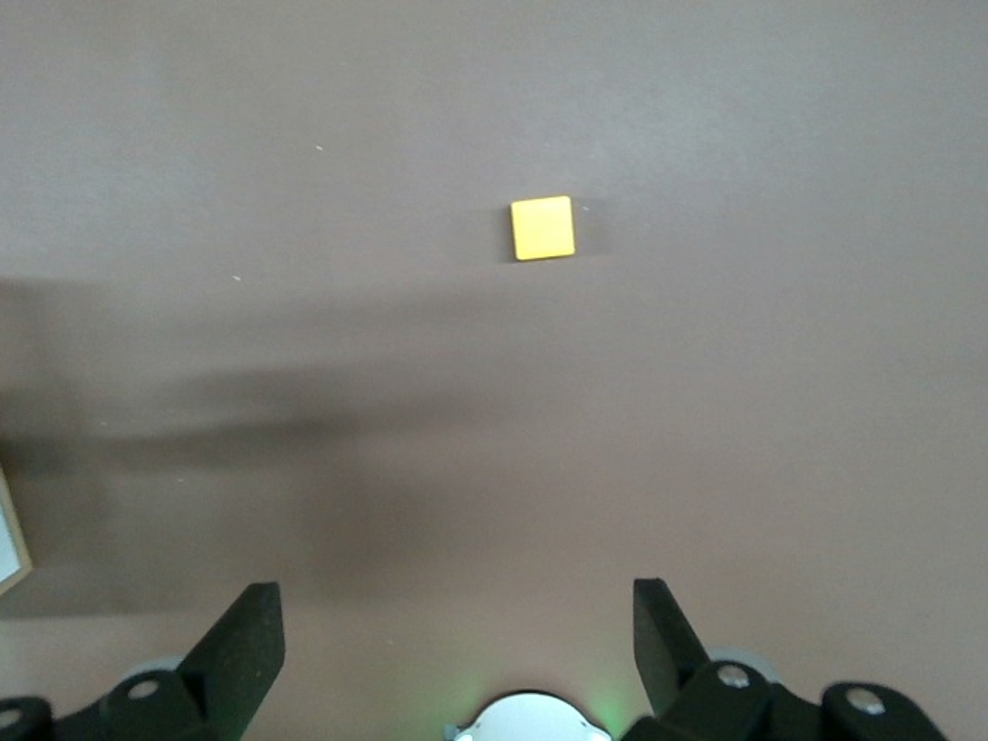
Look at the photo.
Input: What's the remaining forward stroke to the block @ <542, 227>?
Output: 384 millimeters.
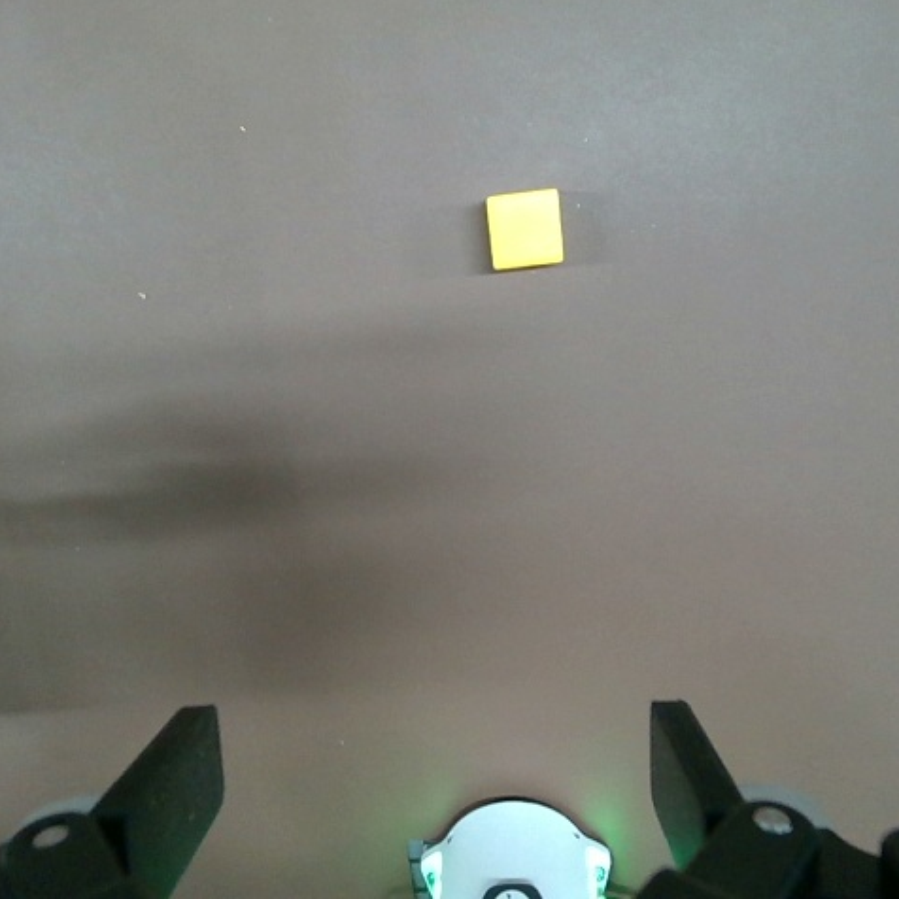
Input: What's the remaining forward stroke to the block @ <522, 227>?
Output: 376 millimeters.
